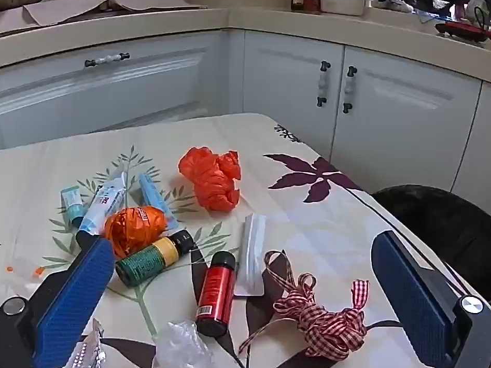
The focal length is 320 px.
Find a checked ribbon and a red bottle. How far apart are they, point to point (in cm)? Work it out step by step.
Checked ribbon: at (320, 320), depth ≈ 18.3 cm
Red bottle: at (216, 292), depth ≈ 20.7 cm
Gap across the image ≈ 7.0 cm
Depth gap = 20.7 - 18.3 = 2.4 cm
Total distance = √(gap across the image² + depth gap²) = √(7.0² + 2.4²) = 7.4 cm
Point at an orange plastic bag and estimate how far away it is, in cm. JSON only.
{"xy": [211, 178], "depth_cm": 31.2}
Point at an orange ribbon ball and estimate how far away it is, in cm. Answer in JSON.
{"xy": [136, 229], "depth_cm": 24.9}
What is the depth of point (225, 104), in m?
1.060
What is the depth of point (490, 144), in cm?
52.1
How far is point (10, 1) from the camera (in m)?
0.619
